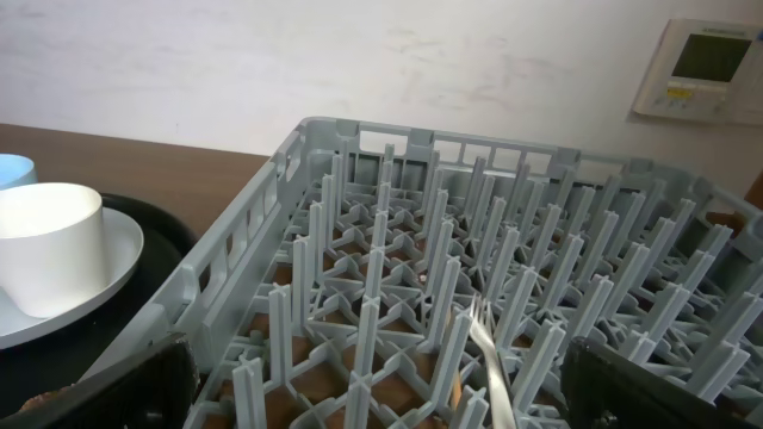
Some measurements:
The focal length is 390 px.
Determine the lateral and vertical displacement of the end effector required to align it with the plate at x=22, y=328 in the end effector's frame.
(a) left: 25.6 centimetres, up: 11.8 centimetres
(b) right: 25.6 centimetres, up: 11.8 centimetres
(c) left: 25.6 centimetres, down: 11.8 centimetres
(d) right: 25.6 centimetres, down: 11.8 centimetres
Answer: c
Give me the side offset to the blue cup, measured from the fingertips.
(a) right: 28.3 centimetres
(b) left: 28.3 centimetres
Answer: b
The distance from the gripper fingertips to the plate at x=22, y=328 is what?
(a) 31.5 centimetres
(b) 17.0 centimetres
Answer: a
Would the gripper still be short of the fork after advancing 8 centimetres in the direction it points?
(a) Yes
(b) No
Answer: a
